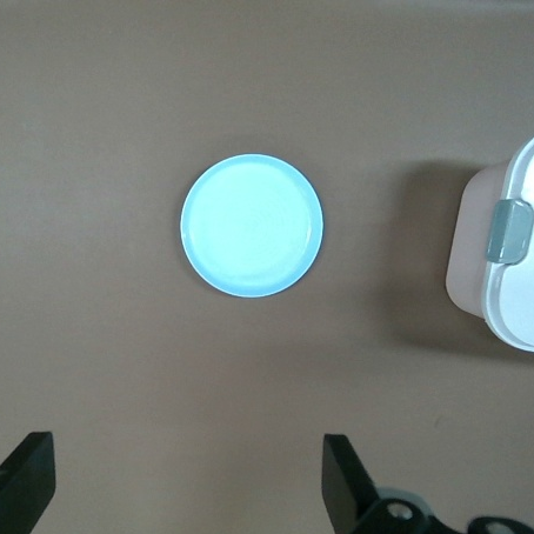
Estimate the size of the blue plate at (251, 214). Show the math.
Physical size ≈ 18.6 cm
Edge pixels: (252, 154), (252, 296)
Size in the image = 296 - 154 = 142 px
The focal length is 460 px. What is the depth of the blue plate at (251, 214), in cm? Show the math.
Depth = focal length * physical size / size in the image = 460 * 18.6 / 142 = 60.3 cm
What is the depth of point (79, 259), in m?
0.62
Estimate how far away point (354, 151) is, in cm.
60.5
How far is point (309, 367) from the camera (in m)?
0.64
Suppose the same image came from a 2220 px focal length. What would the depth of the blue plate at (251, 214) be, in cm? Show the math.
Depth = focal length * physical size / size in the image = 2220 * 18.6 / 142 = 290.8 cm
